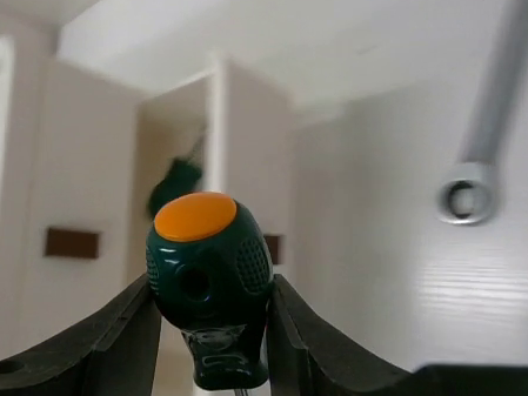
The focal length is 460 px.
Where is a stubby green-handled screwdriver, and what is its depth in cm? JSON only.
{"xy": [206, 250], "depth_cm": 11.8}
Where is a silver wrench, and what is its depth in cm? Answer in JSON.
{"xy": [468, 194], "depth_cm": 32.2}
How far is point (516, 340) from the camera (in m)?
0.29
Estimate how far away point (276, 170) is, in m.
0.34
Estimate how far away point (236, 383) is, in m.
0.14
